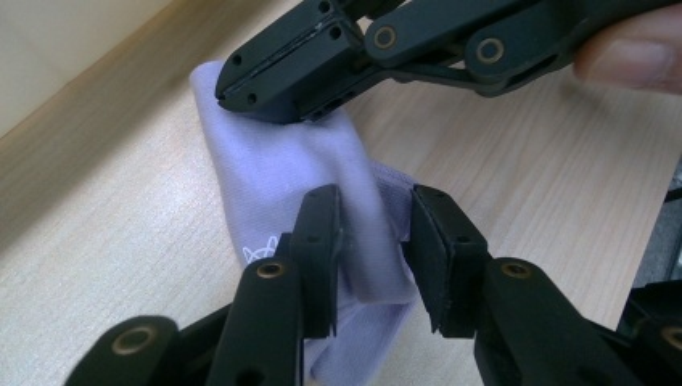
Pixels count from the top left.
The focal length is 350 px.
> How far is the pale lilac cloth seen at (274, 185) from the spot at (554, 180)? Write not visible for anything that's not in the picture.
Straight line: 130 mm.
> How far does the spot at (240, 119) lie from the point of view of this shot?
Approximately 90 mm.
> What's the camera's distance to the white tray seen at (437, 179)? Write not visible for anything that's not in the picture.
not visible
